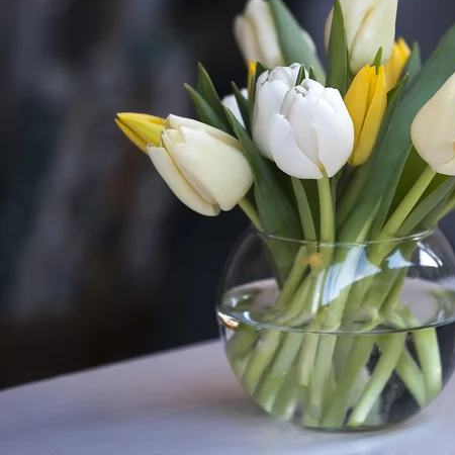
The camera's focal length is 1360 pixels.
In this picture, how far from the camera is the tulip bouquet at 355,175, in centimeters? 77.0 centimeters
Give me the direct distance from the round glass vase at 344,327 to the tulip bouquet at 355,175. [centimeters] 8.6 centimeters
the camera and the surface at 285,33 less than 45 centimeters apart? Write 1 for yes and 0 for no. 0
